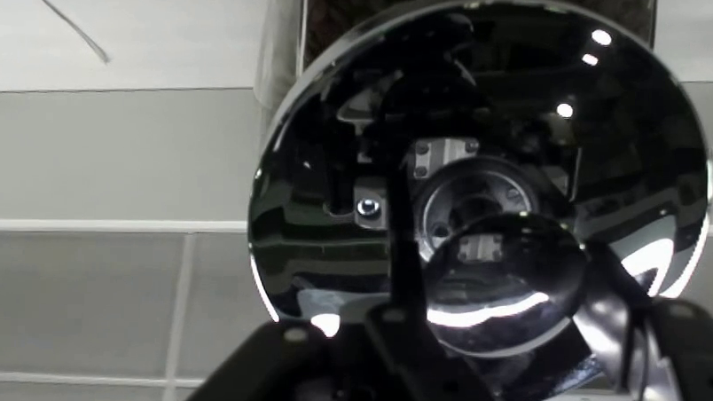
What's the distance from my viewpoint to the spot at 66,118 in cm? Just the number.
47.8

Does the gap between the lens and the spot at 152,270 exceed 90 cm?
no

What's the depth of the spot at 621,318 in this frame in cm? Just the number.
13.5

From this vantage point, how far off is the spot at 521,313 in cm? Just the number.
17.3

